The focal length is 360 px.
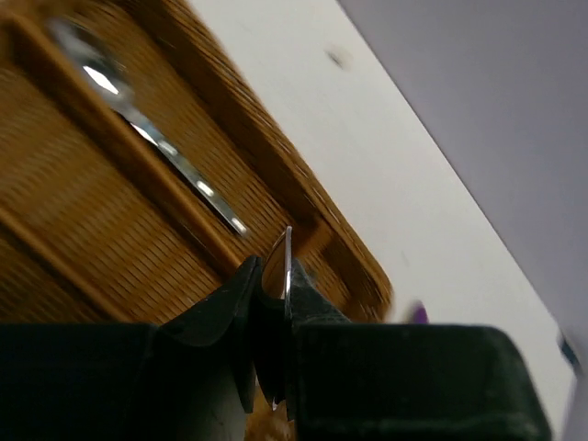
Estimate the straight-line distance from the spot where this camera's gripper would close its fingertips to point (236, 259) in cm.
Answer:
14.4

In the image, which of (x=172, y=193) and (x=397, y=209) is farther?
(x=397, y=209)

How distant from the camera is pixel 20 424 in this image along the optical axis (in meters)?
0.029

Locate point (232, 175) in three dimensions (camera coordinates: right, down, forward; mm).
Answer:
(-51, -46, 340)

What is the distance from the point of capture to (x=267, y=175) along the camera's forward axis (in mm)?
343

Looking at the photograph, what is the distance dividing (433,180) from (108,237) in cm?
42.6

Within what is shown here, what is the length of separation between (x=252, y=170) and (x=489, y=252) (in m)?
0.447

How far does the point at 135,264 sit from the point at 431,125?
41.9 cm

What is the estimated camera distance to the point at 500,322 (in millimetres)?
602

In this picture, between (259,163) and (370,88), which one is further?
(370,88)

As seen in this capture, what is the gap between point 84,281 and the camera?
27.2 centimetres

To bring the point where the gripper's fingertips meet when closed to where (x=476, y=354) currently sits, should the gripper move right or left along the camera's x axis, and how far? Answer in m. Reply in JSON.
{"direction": "right", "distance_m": 0.023}

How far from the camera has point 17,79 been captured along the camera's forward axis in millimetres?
254

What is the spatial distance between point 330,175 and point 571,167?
29.7cm

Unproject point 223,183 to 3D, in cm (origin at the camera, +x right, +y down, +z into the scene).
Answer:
(-5.9, -3.8, 33.5)

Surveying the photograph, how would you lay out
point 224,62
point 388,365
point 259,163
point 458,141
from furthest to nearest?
point 458,141
point 259,163
point 224,62
point 388,365

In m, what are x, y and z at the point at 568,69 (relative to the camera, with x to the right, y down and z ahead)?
(0.278, -0.153, 0.353)

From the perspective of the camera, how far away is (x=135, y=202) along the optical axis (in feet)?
0.966

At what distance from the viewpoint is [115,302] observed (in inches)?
11.25

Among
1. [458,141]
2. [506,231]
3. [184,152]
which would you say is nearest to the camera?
[184,152]

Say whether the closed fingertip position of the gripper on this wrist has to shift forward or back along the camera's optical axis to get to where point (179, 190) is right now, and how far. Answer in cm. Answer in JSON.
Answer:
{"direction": "forward", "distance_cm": 11.5}

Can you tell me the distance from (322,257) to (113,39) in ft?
0.908

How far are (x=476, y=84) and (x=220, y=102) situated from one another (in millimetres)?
302

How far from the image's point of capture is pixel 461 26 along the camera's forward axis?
0.374 metres

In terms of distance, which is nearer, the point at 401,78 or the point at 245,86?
the point at 245,86

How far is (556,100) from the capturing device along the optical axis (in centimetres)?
38.1

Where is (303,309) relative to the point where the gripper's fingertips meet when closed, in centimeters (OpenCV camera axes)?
(0.9, 0.4, -6.0)
